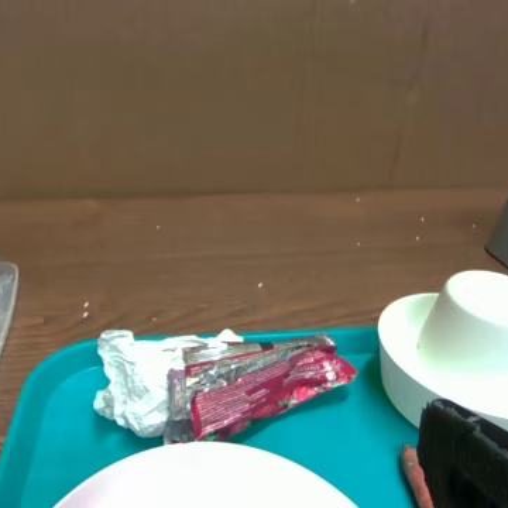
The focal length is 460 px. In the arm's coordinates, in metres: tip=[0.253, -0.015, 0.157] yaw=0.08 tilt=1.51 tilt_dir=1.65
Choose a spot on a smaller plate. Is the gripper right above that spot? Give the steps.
Smaller plate: pixel (273, 484)
Spot straight below the gripper: below the picture
Gap right in the picture ≈ 0.038 m
Gap up in the picture ≈ 0.075 m
Picture right, in the arm's axes = (cos(yaw), sin(yaw)) = (cos(0.08), sin(0.08)) = (0.997, 0.080)
Picture up, in the arm's axes = (-sin(yaw), cos(yaw)) = (-0.080, 0.997)
Move = gap right × picture right + gap up × picture up = 0.038 × (0.997, 0.080) + 0.075 × (-0.080, 0.997) = (0.032, 0.078) m
Goal = tip + move = (0.253, -0.015) + (0.032, 0.078) = (0.285, 0.063) m
Length of the move = √(0.032² + 0.078²) = 0.084 m
Lined up (within 0.02 m)? 0.084 ≥ 0.02, so no
